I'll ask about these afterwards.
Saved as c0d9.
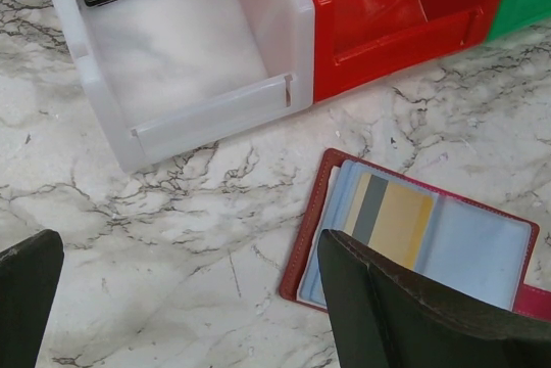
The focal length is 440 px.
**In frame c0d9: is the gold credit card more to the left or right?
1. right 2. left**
1.

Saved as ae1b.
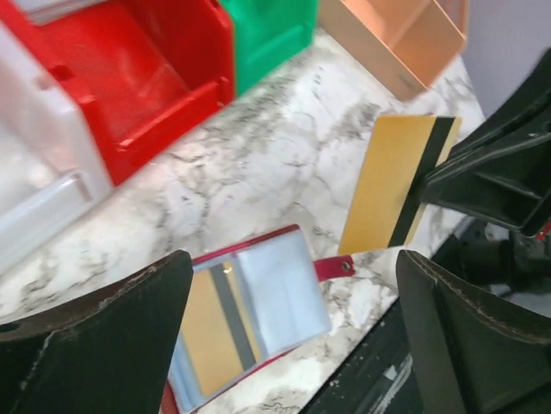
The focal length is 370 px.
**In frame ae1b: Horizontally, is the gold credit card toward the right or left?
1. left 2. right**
2.

